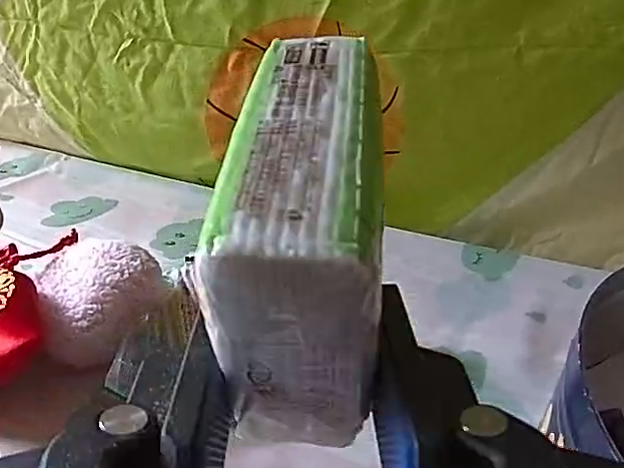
For a two-finger grasp, how wide is the green-and-white tissue pack? Report lengths in millimeters. Number only.
25

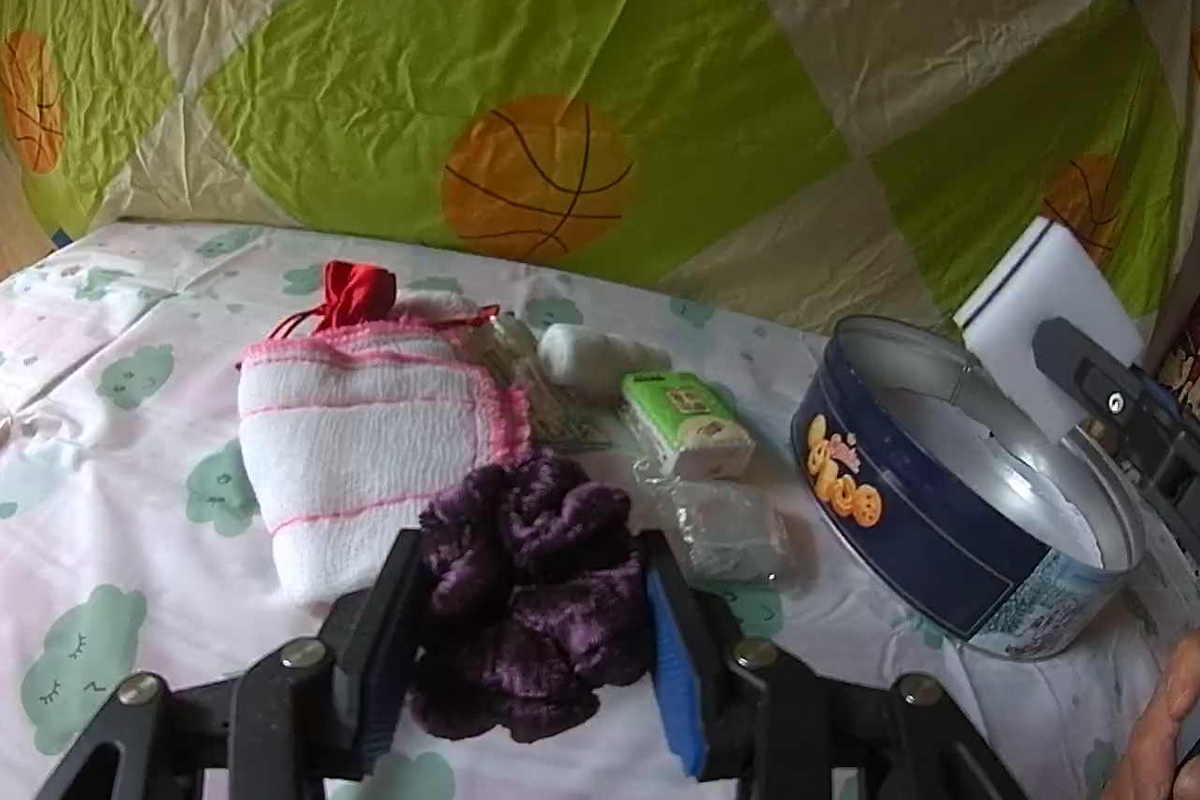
For a two-finger grasp, how wide is the fuzzy purple scrunchie? Report lengths in millimeters. Number only.
38

